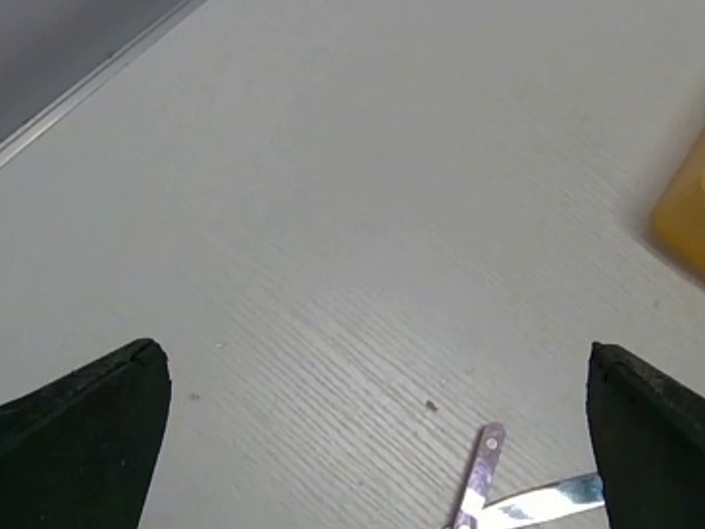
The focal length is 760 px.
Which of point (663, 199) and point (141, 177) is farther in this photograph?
point (663, 199)

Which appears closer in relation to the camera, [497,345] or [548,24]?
[497,345]

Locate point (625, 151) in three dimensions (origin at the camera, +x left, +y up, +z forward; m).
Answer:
(-0.173, 0.072, 0.470)

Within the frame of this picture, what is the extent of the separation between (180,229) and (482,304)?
6.64 inches

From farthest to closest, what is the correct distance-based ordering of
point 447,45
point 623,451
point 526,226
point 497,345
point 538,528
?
point 447,45
point 526,226
point 497,345
point 538,528
point 623,451

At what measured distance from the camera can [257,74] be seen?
1.468 feet

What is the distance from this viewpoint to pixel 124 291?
15.39 inches

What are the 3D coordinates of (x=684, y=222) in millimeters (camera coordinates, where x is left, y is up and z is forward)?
(-192, 24, 425)

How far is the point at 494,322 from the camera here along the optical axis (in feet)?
1.365

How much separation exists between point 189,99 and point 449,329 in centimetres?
19.5

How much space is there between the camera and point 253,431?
1.234 feet

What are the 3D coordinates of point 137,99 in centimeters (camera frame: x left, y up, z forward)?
(11.9, 9.2, 43.0)

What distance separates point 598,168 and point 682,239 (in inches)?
2.66

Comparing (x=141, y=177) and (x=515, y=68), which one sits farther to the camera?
(x=515, y=68)

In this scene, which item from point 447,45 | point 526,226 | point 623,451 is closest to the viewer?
point 623,451

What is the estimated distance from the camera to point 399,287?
0.415 metres

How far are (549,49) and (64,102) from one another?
0.979 ft

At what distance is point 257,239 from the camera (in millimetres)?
412

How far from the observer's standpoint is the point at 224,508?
36.2 centimetres

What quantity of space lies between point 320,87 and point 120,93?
0.113m

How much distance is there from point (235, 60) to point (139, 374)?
13.52 inches

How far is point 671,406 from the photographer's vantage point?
10.2 cm

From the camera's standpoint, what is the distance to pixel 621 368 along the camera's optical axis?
0.405ft
